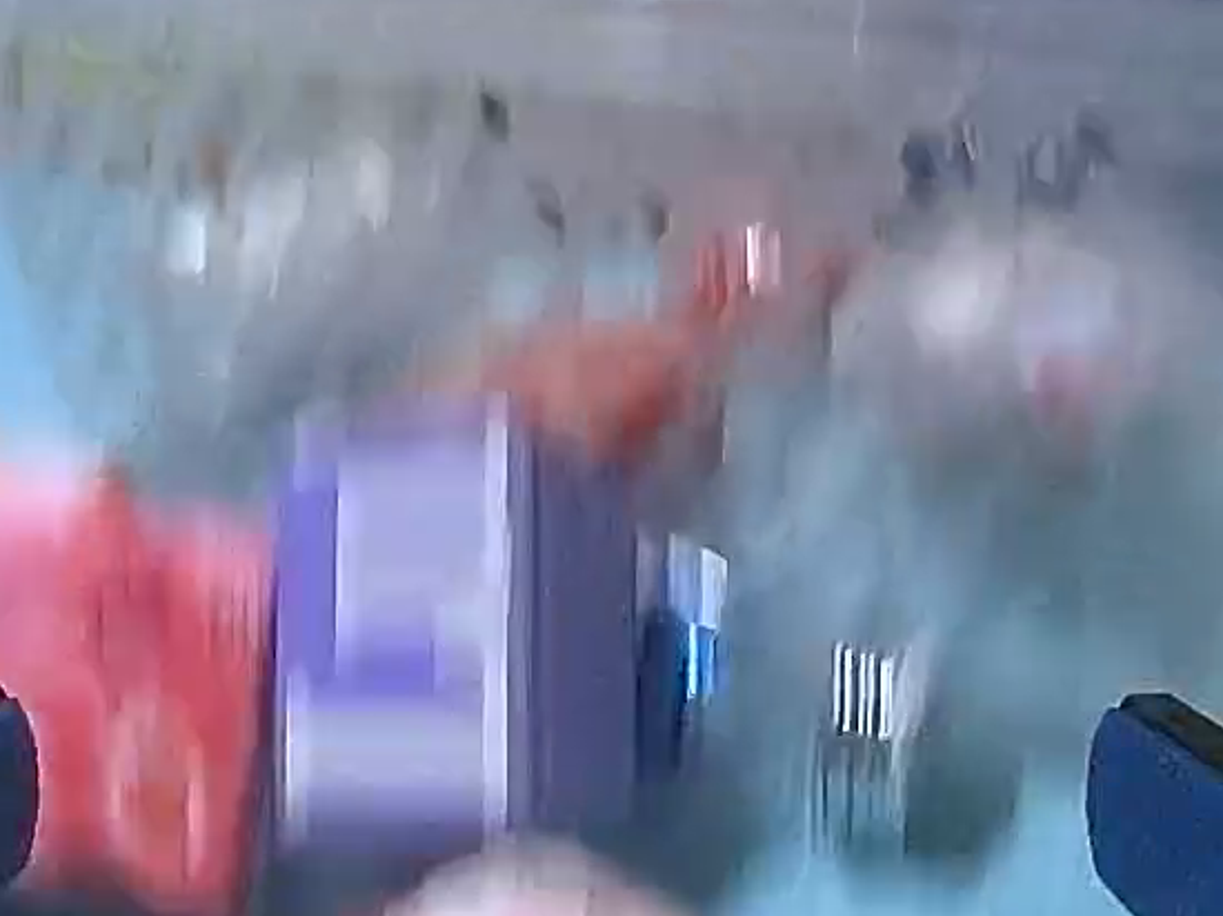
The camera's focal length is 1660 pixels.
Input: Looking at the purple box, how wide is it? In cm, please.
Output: 4.8
